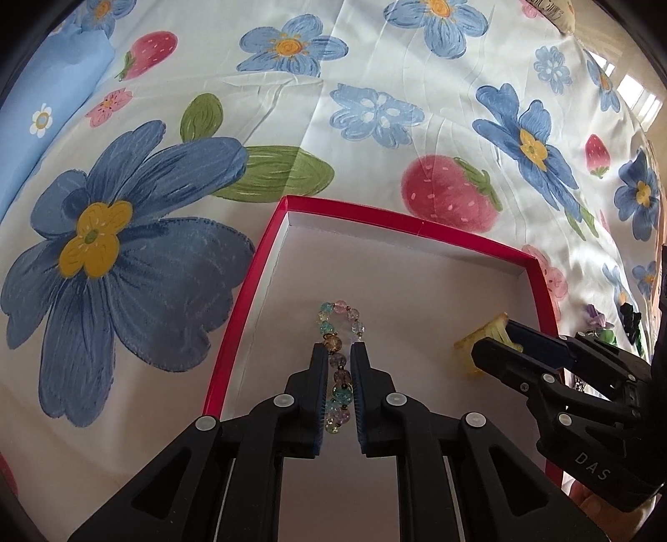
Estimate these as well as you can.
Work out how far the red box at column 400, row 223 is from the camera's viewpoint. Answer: 17.2 cm
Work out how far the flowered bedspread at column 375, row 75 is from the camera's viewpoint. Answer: 25.6 cm
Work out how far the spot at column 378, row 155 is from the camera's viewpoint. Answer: 23.5 cm
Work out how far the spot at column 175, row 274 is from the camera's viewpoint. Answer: 13.8 cm
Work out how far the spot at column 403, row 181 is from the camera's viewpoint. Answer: 22.3 cm
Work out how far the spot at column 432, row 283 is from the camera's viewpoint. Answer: 17.2 cm
